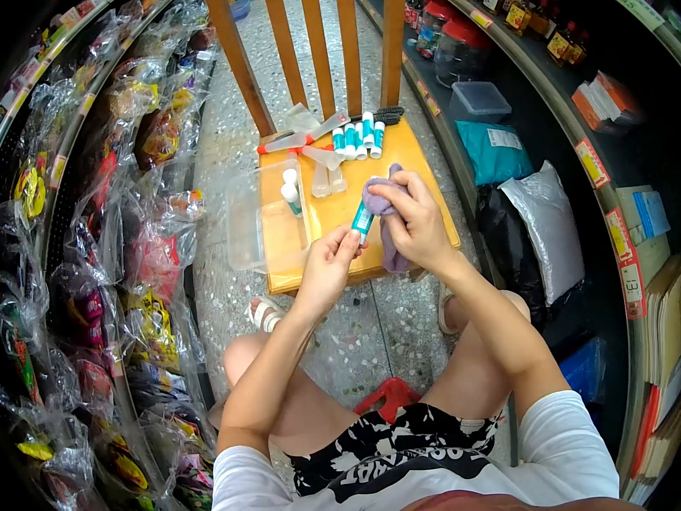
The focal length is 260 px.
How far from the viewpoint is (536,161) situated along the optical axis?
68.2 cm

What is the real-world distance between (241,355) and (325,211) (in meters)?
0.294

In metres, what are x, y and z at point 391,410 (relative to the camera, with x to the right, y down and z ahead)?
(0.133, 0.420, 0.611)

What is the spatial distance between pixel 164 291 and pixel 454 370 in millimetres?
846

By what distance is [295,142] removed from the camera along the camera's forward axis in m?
0.512

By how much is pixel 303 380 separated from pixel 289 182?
0.336 metres

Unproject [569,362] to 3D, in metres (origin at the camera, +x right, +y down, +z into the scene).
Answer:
(0.694, 0.330, 0.518)

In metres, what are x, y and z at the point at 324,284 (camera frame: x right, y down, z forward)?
(-0.019, 0.033, 0.303)

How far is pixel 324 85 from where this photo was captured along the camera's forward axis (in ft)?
1.469

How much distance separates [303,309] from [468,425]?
1.222 ft

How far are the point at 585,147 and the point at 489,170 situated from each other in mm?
423

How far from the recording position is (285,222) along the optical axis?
51.0 cm

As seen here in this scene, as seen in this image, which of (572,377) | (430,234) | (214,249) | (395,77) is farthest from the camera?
(214,249)

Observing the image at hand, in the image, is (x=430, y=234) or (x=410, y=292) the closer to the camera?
(x=430, y=234)

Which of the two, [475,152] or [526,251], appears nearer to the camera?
[526,251]

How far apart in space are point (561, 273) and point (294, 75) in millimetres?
780

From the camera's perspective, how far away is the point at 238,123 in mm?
1087

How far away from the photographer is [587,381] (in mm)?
517

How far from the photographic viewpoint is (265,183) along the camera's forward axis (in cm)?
53.0

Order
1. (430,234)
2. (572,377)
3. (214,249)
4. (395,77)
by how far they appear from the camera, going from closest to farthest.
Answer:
1. (430,234)
2. (395,77)
3. (572,377)
4. (214,249)

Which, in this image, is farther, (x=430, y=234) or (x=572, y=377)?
(x=572, y=377)

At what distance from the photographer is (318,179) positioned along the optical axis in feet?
1.660

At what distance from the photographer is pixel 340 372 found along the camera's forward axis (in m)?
0.802
